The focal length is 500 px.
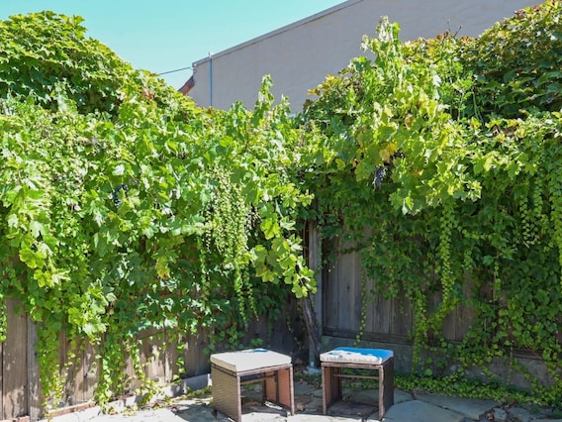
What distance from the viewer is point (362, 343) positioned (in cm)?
482

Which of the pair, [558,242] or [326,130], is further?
[326,130]

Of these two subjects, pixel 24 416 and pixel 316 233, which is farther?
pixel 316 233

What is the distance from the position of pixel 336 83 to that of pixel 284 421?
12.0 feet

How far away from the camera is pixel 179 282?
4.19 m

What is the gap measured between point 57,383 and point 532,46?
483cm

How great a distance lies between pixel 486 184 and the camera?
380cm

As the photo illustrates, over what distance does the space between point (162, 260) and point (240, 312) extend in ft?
3.30

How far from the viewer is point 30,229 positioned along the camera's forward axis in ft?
10.2

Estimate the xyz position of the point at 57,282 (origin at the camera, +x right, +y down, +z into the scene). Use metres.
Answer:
(-1.44, 0.46, 3.25)

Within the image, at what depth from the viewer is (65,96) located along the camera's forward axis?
14.3 ft

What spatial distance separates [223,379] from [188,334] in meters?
0.83

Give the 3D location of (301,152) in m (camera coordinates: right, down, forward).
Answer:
(0.19, -0.54, 4.55)

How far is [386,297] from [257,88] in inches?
278

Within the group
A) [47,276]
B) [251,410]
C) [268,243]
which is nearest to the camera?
[47,276]

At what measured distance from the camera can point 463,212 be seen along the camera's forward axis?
13.2 feet

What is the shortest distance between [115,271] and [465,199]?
2749 mm

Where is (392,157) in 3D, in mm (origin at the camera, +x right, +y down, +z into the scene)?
(941, -456, 4182)

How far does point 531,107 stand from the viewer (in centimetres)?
415

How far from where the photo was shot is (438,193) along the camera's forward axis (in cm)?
372

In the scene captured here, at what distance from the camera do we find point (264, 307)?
15.8 ft

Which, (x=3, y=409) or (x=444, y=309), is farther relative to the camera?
(x=444, y=309)

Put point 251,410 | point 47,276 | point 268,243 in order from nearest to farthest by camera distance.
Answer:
point 47,276 → point 251,410 → point 268,243
